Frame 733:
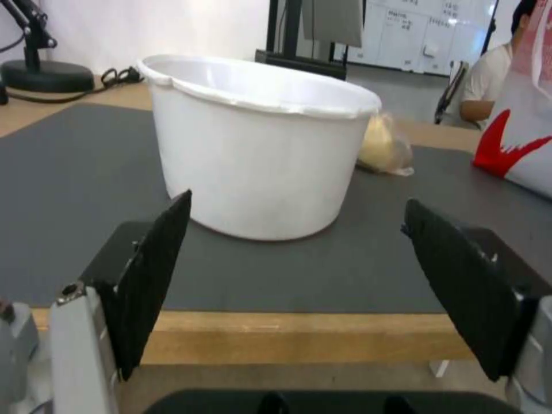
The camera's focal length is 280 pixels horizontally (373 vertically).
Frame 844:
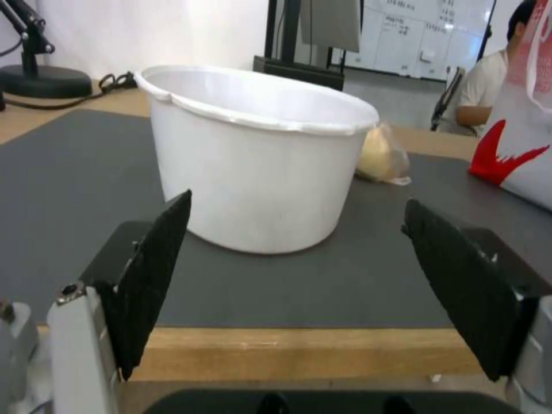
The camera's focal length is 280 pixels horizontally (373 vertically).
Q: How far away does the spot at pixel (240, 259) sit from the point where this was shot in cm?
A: 22.5 centimetres
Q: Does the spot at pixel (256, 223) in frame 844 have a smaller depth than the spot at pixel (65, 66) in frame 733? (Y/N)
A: Y
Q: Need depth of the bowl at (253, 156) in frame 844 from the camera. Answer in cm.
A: 18.5 centimetres
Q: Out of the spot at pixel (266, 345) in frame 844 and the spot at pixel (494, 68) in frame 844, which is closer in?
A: The spot at pixel (266, 345) in frame 844
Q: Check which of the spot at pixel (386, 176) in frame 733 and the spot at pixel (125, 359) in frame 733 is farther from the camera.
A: The spot at pixel (386, 176) in frame 733
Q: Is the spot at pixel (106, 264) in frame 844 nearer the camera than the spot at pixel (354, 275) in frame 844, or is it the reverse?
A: The spot at pixel (106, 264) in frame 844
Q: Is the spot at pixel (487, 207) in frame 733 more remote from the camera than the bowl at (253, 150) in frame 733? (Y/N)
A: Y
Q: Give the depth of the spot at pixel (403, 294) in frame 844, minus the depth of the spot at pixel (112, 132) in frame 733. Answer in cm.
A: -14.9 centimetres
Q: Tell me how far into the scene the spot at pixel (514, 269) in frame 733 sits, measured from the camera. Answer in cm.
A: 7.8 centimetres
